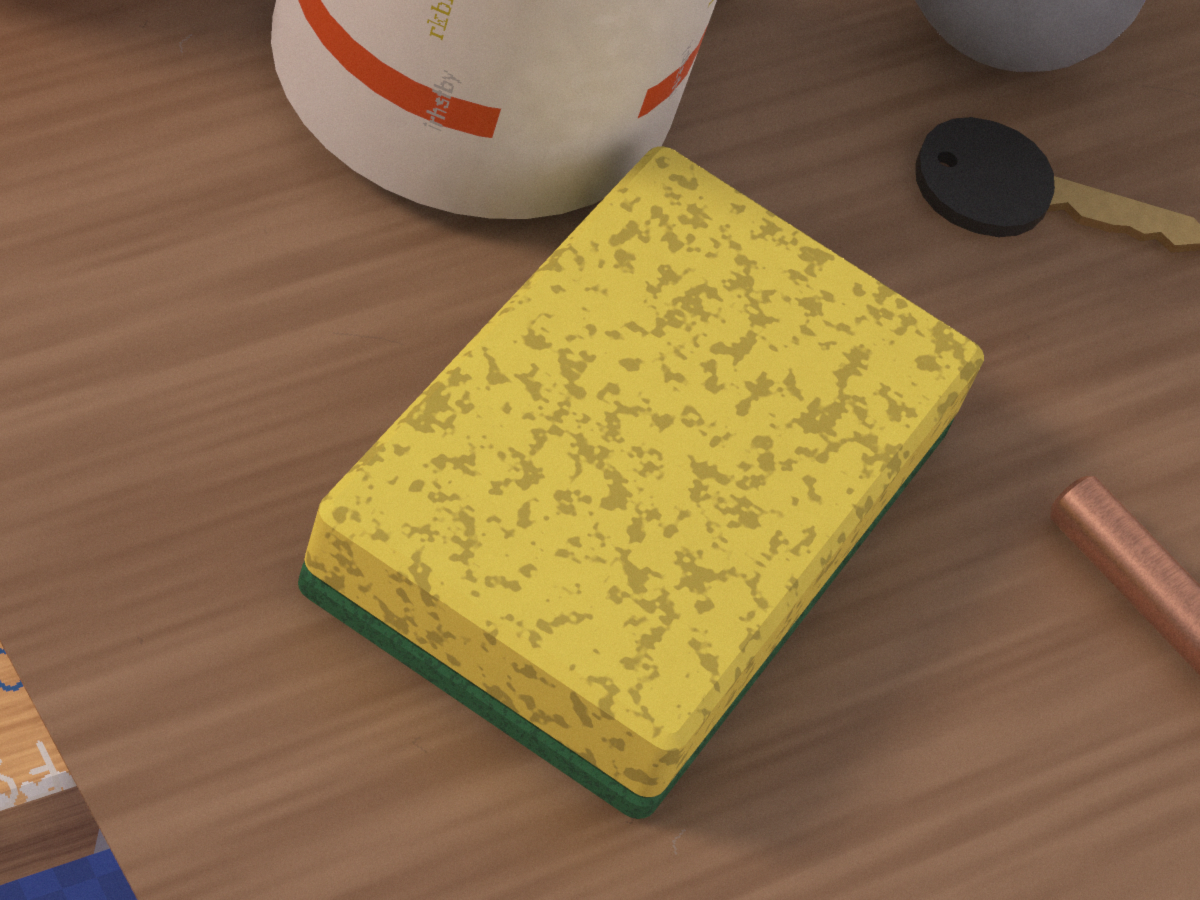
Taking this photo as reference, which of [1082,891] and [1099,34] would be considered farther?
[1099,34]

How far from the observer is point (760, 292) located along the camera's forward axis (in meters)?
0.62

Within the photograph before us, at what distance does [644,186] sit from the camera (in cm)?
63.1

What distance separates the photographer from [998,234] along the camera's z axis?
67.7cm

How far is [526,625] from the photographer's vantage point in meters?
0.57

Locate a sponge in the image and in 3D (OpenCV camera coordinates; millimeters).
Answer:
[639, 478], at (7, 5, 592)

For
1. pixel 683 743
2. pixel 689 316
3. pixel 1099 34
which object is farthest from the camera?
pixel 1099 34

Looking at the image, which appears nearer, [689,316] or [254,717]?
[254,717]

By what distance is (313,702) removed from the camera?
0.58 metres

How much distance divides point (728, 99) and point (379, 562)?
0.497 feet

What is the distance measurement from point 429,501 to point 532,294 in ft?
0.16

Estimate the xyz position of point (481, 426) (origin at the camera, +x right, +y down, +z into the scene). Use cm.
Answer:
(-2.0, -0.4, 59.1)

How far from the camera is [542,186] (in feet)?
2.10

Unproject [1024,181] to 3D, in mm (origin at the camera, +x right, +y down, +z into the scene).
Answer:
(82, -52, 683)

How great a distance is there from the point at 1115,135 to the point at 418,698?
203 millimetres

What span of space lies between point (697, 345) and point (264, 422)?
7.6cm

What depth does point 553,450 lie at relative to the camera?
1.941ft

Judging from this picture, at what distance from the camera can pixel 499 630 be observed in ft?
1.87
